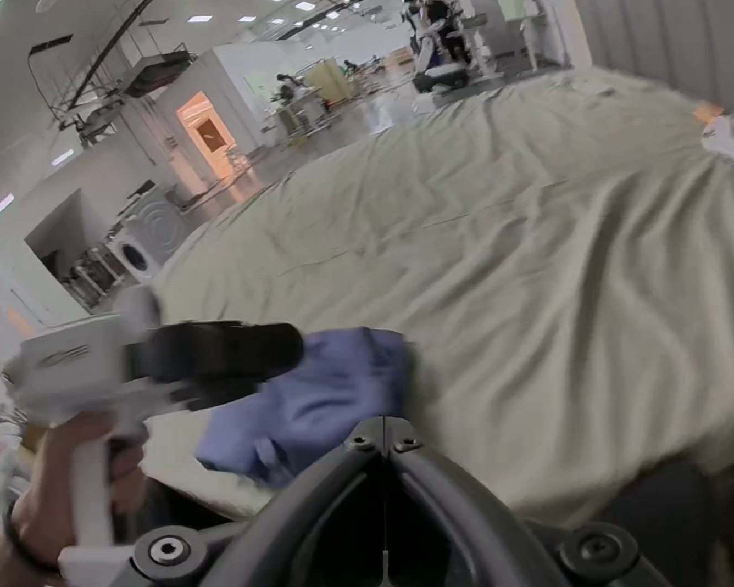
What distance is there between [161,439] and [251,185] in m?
4.776

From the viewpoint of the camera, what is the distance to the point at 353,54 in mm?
5660

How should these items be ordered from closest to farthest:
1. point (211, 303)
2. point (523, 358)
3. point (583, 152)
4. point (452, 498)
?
point (452, 498)
point (523, 358)
point (583, 152)
point (211, 303)

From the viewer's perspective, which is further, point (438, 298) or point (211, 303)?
point (211, 303)

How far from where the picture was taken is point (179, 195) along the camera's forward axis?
6.691 meters

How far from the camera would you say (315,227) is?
63.6 centimetres

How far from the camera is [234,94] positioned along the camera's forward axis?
5.707m

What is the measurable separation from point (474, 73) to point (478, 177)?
4075 mm

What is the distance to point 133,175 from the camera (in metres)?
5.901

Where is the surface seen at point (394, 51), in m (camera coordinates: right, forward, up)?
(0.533, 5.550, 5.385)

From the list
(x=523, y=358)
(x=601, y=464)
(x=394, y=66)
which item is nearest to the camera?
(x=601, y=464)

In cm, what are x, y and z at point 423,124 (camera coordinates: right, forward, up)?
(17.0, 85.9, 52.0)

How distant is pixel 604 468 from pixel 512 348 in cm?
12.9

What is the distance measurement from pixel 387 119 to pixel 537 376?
397.8cm

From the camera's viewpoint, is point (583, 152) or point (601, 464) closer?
point (601, 464)

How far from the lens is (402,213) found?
508mm

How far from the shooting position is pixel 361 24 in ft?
17.126

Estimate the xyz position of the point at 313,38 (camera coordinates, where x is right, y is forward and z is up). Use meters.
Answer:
(-1.307, 5.466, 5.782)

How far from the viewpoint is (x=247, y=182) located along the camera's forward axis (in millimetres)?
4813

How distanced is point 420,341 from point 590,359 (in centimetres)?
16.3

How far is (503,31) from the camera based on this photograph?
11.037ft

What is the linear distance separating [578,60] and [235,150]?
6.646 m

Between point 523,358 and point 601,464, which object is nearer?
point 601,464
